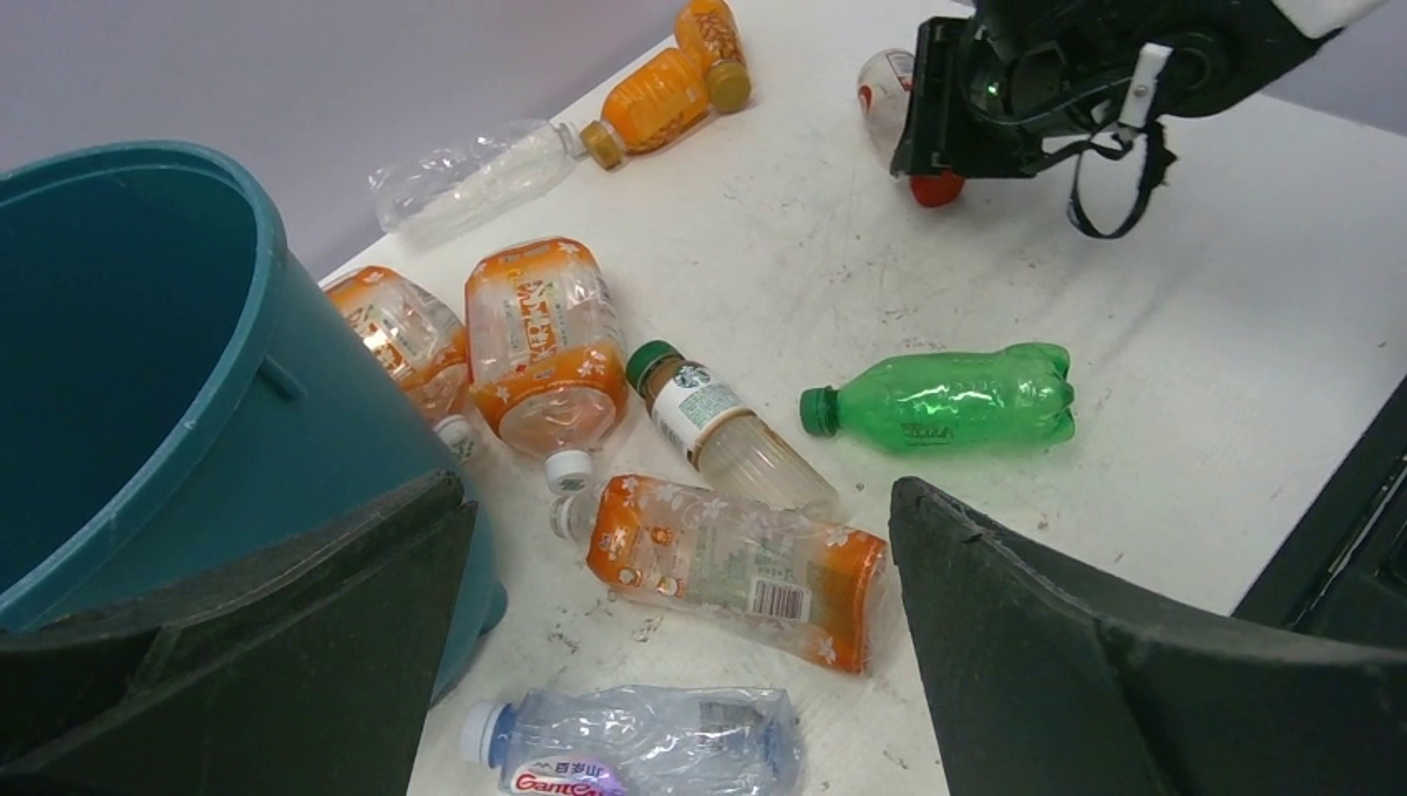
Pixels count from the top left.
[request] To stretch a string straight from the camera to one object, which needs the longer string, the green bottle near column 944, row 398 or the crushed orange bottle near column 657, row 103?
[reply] The crushed orange bottle
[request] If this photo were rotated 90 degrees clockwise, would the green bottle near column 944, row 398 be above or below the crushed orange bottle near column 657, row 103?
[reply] Below
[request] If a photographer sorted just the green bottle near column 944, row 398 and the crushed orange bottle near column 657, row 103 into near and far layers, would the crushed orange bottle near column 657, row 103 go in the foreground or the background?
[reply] The background
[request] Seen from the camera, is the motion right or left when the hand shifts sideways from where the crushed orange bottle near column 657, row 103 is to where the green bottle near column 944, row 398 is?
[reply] Right
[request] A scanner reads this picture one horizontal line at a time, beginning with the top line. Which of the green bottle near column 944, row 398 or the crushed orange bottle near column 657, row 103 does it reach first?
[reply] The crushed orange bottle
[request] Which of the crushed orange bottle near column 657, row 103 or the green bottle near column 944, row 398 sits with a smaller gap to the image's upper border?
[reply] The crushed orange bottle
